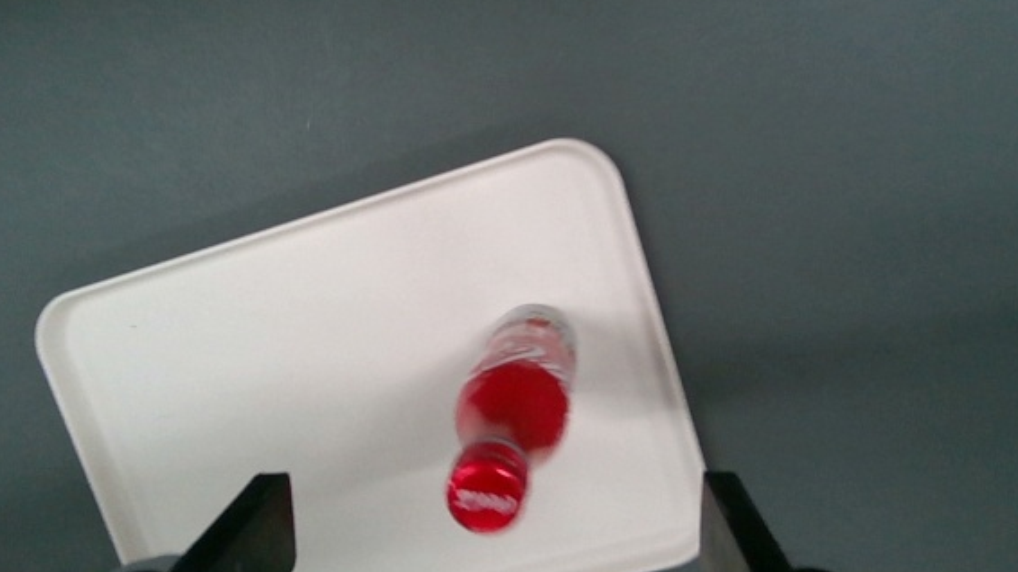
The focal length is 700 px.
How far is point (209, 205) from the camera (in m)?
0.406
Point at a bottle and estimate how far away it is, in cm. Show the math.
Location: (511, 416)
Edges: (457, 409), (564, 427)
Span in pixels = sqrt((564 - 457)^2 + (427 - 409)^2) = 109 px
Actual span ≈ 4.4 cm
Distance = focal length * actual span / span in pixels = 700 * 4.4 / 109 = 28.3 cm
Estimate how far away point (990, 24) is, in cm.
36.8
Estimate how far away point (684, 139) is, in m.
0.385
